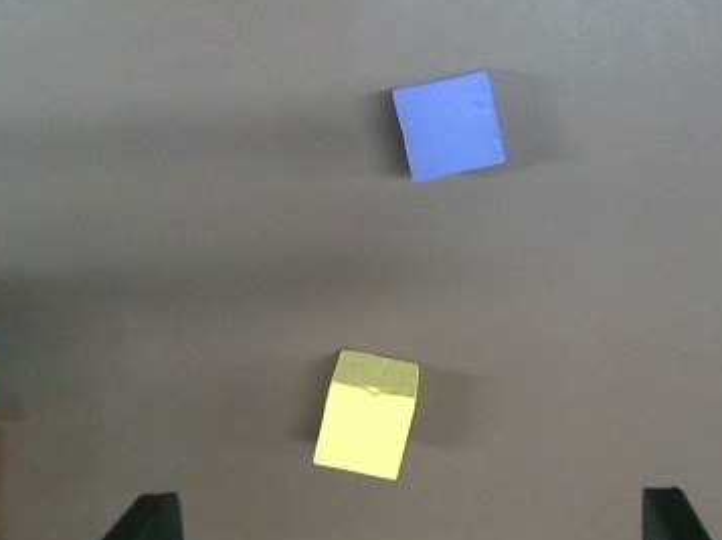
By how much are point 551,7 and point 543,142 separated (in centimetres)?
9.1

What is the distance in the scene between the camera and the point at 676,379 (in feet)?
1.85

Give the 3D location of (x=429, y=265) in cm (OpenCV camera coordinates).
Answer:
(5.0, -0.3, 56.3)

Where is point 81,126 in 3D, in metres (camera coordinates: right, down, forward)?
(-0.191, -0.100, 0.565)

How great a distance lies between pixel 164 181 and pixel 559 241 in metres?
0.28

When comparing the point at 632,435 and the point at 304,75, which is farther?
the point at 632,435

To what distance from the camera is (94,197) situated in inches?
22.77

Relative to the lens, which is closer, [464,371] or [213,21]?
[213,21]

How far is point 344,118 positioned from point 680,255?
0.844 feet

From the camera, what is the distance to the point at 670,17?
492 mm

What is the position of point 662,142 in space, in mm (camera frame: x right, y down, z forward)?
(208, -88, 517)

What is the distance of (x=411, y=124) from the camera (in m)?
0.48

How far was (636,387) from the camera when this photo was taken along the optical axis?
570 mm

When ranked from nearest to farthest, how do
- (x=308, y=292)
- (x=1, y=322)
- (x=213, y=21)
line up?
1. (x=213, y=21)
2. (x=308, y=292)
3. (x=1, y=322)

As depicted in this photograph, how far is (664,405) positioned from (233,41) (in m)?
0.41

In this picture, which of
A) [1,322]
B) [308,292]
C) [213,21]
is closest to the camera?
[213,21]

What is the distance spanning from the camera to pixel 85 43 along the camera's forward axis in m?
0.55

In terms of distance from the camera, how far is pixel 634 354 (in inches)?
22.16

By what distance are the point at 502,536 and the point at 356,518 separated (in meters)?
0.12

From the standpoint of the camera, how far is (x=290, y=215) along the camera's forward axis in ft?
1.85

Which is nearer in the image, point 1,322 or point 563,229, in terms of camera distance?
point 563,229

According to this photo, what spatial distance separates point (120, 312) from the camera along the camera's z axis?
1.973 feet

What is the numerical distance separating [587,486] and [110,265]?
15.46 inches
